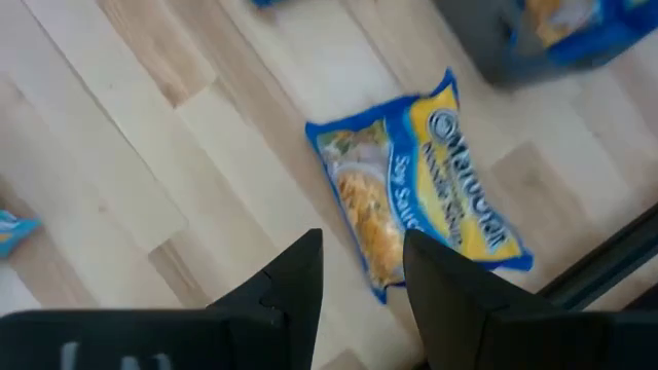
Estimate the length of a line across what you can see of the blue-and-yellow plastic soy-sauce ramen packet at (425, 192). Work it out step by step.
Physical size ≈ 8.9 cm
Endpoints: (350, 225), (474, 172)
Size in the image = √((474 − 350)² + (225 − 172)²) = 135 px
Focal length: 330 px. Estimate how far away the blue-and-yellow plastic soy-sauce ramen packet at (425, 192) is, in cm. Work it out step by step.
Depth = focal length × physical size / size in the image = 330 × 8.9 / 135 = 21.8 cm
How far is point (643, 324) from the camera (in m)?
0.034
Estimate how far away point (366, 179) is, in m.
0.223
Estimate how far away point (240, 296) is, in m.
0.062
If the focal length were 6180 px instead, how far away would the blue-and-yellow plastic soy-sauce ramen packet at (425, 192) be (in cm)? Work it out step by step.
Depth = focal length × physical size / size in the image = 6180 × 8.9 / 135 = 407.4 cm
